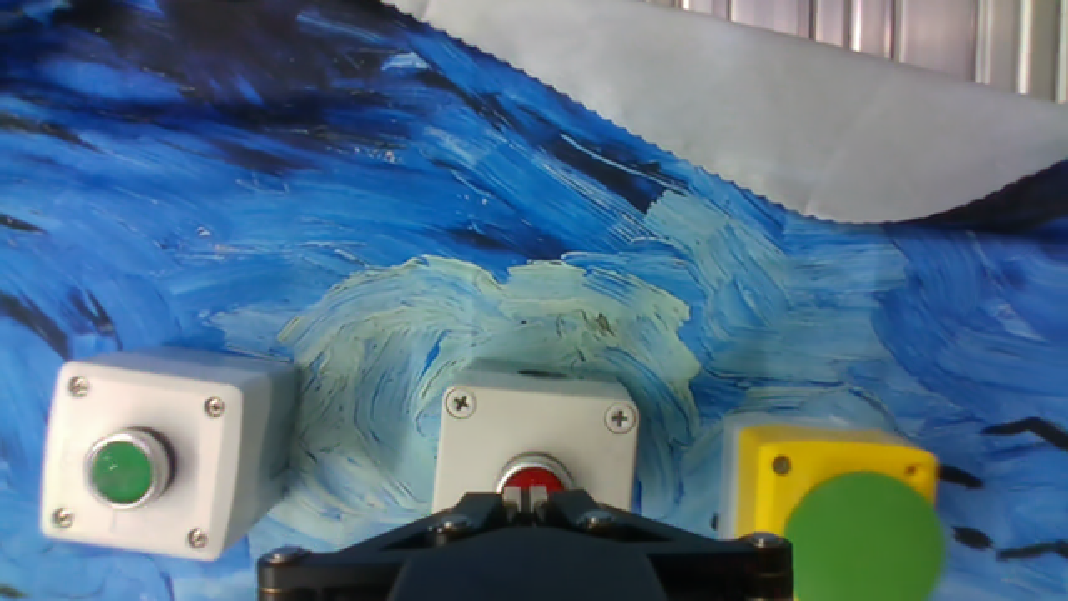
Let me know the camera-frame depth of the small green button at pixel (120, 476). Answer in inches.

About 11.0 in

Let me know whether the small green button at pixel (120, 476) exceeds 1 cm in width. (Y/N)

Y

